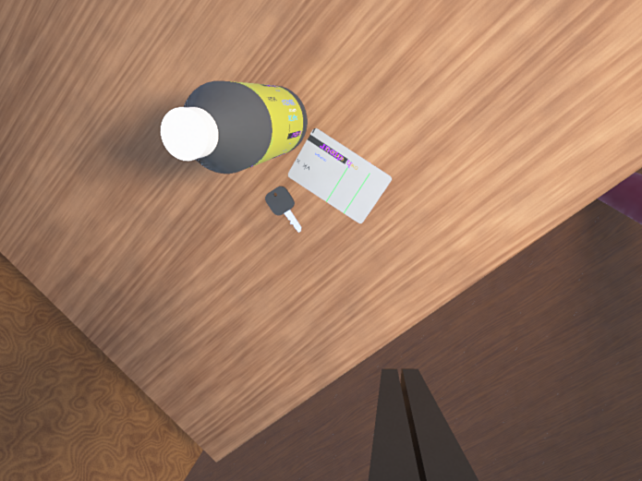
* **the spot at (353, 303) depth from viewpoint:** 0.431 m
* **3D dist the key located at (282, 204) to the spot at (139, 440):** 0.463 m
* **lens-to-card located at (339, 175) distance:** 0.391 m
* **camera-nearest of the bottle located at (235, 125) and the spot at (636, 443):** the bottle located at (235, 125)
* **the key located at (282, 204) camera depth:** 0.412 m
* **additional distance the spot at (586, 262) beyond the spot at (236, 119):** 0.906 m
* **the spot at (612, 314) distance from lens:** 1.198 m
* **farther of the spot at (139, 440) and the spot at (586, 425):** the spot at (586, 425)
